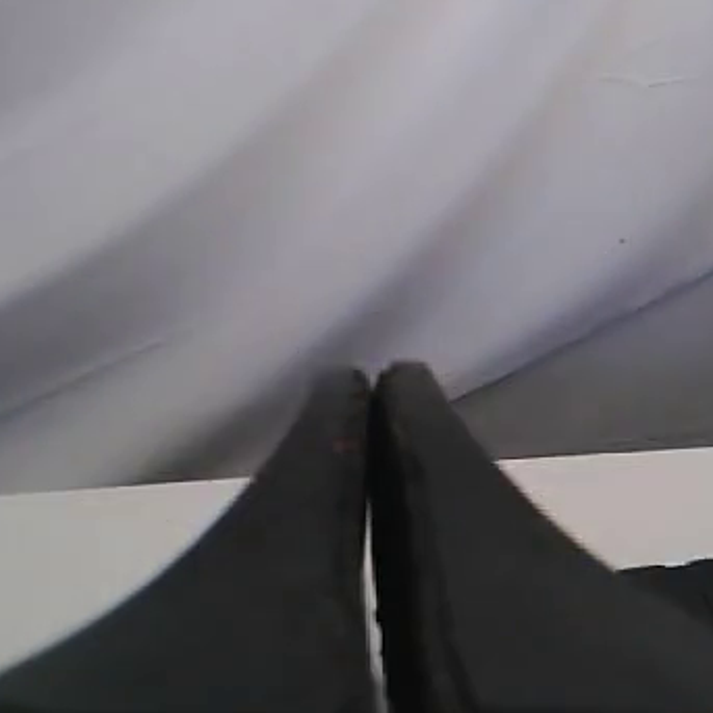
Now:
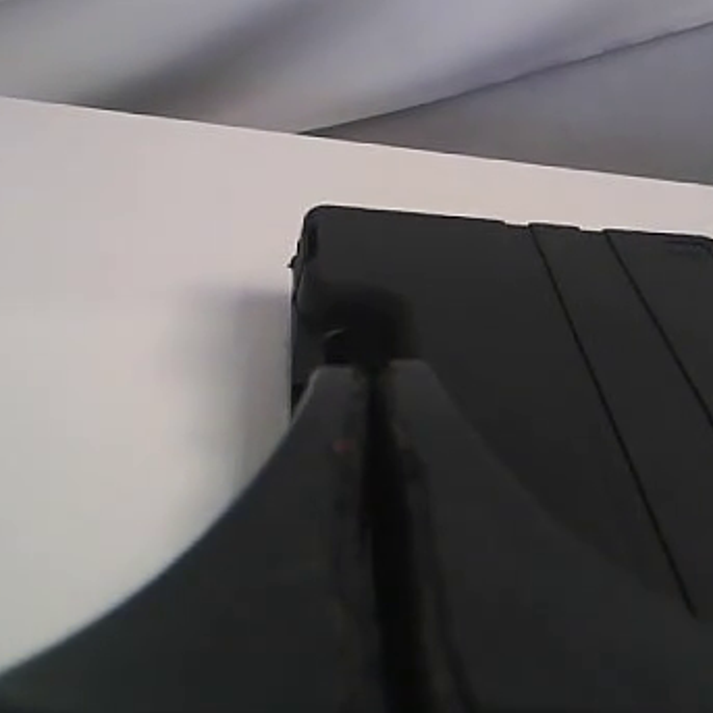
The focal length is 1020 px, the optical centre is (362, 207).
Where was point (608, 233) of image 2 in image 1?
[690, 565]
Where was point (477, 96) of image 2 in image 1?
[554, 356]
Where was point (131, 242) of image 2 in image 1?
hidden
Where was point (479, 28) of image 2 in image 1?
[541, 296]
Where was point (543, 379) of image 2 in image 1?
out of view
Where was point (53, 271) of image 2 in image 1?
hidden
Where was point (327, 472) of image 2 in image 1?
on the gripper
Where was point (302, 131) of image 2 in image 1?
hidden
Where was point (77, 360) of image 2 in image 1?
out of view
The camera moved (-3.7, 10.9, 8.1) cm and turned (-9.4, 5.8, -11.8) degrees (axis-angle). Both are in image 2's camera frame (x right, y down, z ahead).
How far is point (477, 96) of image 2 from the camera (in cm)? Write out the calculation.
Match in image 1: (554, 356)
Lens distortion: small
Without the rotation = (554, 356) rotated by (9.4, -5.8, 11.8) degrees = (431, 212)
Shift in y = 212 - 96 = 116 px
Pixels from centre = 212 - 207 = 5 px
Depth = (focal length · move down - pixels from centre · move ahead) / shift = (1020 · 10.9 - 5 · 8.1) / 116 = (11118 - 40.5) / 116 = 11077.5 / 116 = 95.5 cm
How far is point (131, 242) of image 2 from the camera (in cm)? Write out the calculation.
Match in image 1: hidden, so can't triangulate
Depth by eye ≈ 55.6 cm
